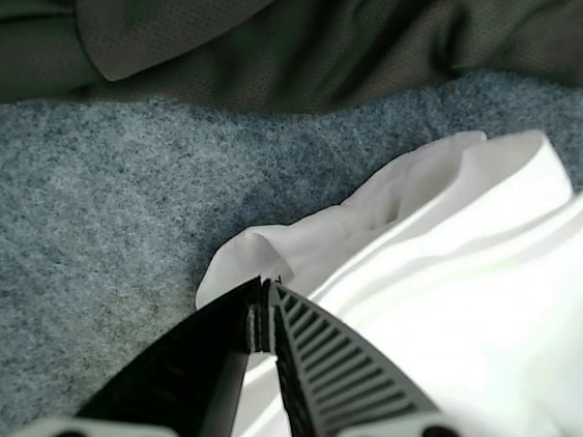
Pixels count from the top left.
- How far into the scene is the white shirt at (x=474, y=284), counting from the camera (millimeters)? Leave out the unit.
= 153
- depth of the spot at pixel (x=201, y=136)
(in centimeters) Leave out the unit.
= 14.4
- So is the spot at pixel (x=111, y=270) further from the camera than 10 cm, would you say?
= Yes
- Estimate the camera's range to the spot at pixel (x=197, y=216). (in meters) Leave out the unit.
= 0.152
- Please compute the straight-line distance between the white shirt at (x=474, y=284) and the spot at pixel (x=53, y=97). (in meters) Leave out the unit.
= 0.138
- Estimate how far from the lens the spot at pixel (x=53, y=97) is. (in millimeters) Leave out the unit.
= 129
